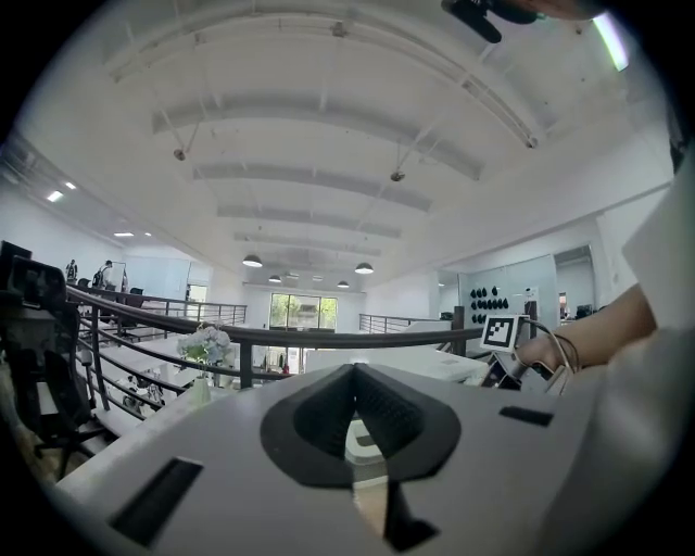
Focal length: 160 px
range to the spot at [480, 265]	3.5 m
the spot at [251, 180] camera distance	2.8 m
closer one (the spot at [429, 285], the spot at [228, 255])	the spot at [429, 285]
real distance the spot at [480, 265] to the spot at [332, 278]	5.3 m
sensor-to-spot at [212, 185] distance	2.7 m
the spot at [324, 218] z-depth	4.3 m
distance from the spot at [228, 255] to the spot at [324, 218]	3.8 m
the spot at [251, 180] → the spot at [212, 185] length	1.0 m
